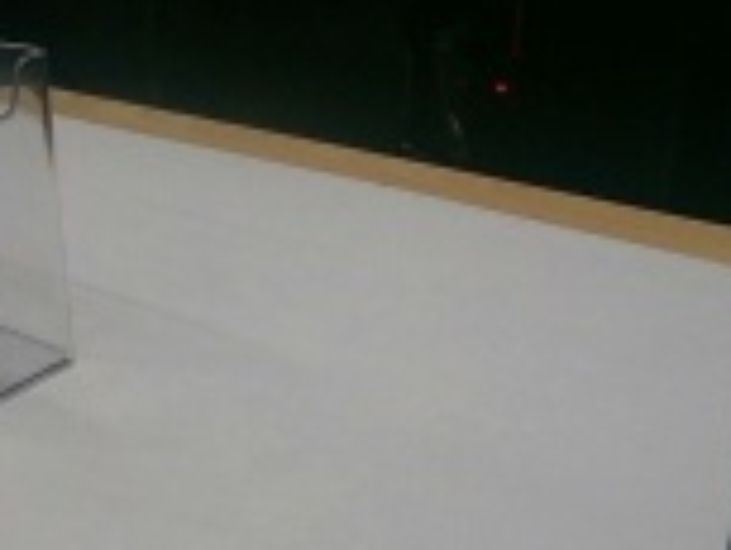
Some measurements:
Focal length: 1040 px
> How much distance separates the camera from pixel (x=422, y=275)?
412 millimetres
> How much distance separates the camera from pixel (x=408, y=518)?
268 millimetres
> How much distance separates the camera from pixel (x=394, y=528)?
264 millimetres
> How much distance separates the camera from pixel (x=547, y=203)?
555 millimetres
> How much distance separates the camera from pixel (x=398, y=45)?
1750 millimetres
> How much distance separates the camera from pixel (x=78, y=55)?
1540 millimetres
